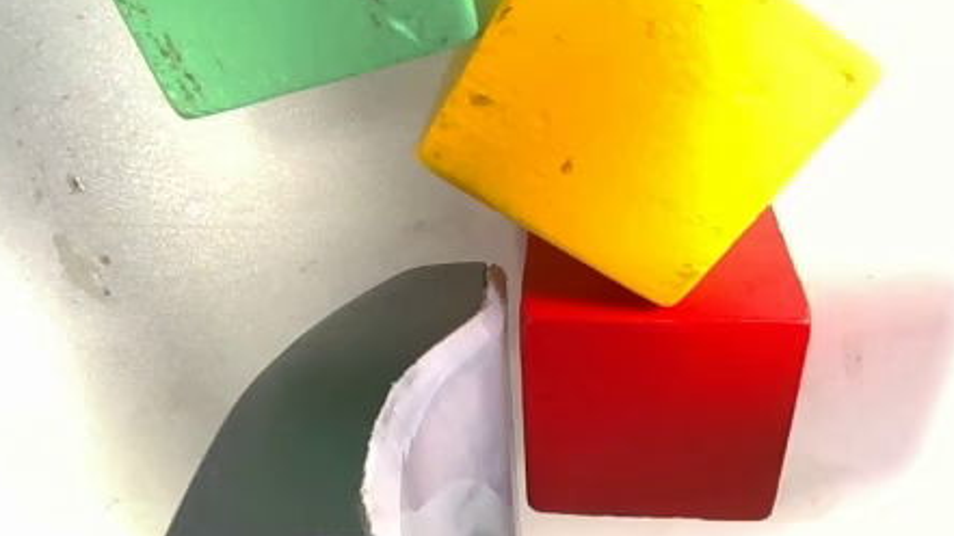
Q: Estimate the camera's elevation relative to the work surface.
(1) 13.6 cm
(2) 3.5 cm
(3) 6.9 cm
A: 1
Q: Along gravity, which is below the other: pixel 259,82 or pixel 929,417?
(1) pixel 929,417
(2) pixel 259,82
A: 1
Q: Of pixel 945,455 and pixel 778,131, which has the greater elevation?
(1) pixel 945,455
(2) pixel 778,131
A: 2
